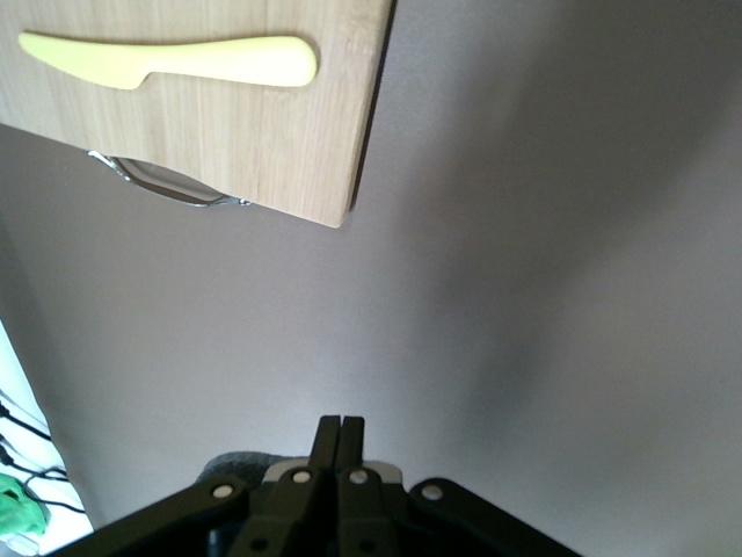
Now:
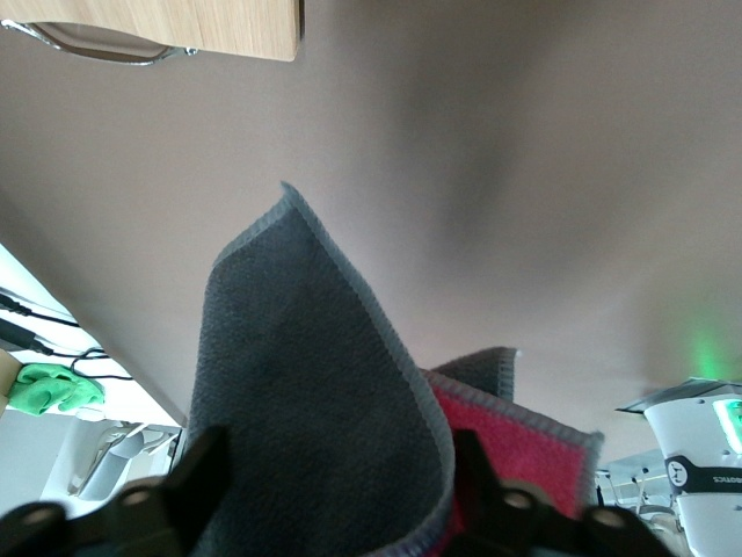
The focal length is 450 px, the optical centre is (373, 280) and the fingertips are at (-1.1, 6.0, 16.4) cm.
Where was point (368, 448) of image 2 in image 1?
out of view
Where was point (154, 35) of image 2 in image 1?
[215, 184]
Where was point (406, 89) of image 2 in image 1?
[443, 273]
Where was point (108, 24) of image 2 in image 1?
[178, 169]
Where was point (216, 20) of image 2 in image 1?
[275, 181]
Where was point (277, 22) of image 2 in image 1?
[331, 193]
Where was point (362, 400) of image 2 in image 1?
out of view
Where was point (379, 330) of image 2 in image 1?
out of view
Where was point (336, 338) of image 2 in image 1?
out of view
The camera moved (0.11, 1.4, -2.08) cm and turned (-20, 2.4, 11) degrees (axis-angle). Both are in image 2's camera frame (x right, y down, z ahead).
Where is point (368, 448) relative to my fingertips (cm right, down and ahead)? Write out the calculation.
Same point in image 1: out of view, so can't triangulate
Depth ~ 14.5 cm
Right of the camera = (x - centre x) * depth / focal length = (368 - 373) * 14.5 / 450 = -0.2 cm
Down from the camera = (y - centre y) * depth / focal length = (448 - 280) * 14.5 / 450 = 5.4 cm
Offset = (right, down, depth) - fingertips = (-0.2, 5.4, 14.5) - (-1.1, 6.0, 16.4) = (0.9, -0.6, -1.9) cm
Would the fingertips close on that exact spot? yes
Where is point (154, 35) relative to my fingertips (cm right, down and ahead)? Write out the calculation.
Same point in image 1: (215, 184)
Lens distortion: small, but the point shifts too little to triangulate reliably
Depth ~ 25.5 cm
Right of the camera ~ -12.6 cm
Down from the camera ~ -14.1 cm
Offset = (right, down, depth) - fingertips = (-12.6, -14.1, 25.5) - (-1.1, 6.0, 16.4) = (-11.5, -20.1, 9.1) cm
Would the fingertips close on that exact spot? no
